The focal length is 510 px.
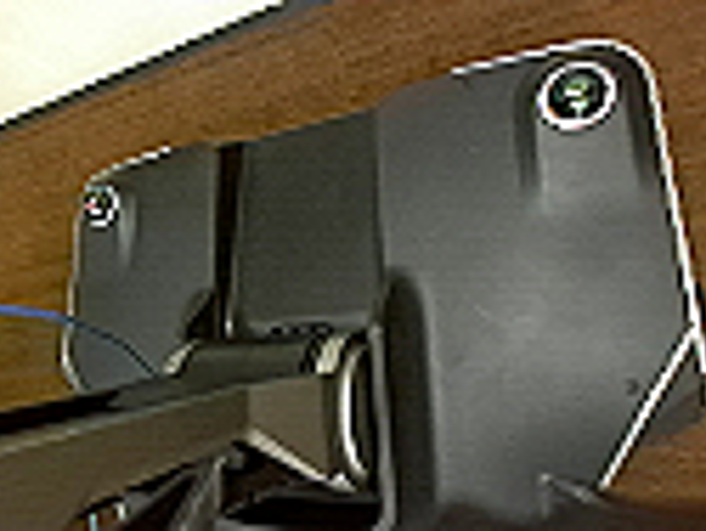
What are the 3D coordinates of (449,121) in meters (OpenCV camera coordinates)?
(0.085, -0.130, 0.465)

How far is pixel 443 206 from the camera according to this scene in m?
0.453

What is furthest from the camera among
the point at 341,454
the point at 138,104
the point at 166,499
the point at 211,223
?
the point at 138,104

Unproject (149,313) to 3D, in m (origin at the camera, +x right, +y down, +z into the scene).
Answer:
(-0.232, 0.055, 0.564)

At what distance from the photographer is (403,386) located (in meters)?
0.430

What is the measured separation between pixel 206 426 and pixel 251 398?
0.138ft

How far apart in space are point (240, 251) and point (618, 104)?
15.21 inches

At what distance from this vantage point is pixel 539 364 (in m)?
0.404

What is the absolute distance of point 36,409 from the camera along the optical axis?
0.252 m

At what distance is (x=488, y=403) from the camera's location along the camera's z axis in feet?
1.341

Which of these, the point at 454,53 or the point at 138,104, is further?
the point at 138,104

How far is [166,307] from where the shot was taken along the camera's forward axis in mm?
555

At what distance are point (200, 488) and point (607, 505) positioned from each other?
0.085m

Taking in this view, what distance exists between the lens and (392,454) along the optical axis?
0.414m

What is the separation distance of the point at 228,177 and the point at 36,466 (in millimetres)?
437

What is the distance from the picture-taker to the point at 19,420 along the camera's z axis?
9.76 inches

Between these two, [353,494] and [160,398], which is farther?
[353,494]

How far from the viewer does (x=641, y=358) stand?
382 millimetres

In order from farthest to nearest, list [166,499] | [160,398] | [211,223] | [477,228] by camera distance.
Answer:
[211,223]
[477,228]
[160,398]
[166,499]

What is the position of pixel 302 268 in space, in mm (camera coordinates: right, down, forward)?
(-54, 3, 533)

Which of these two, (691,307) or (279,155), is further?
(279,155)

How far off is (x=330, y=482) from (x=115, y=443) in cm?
20.4

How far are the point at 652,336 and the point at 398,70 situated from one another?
1.314 feet
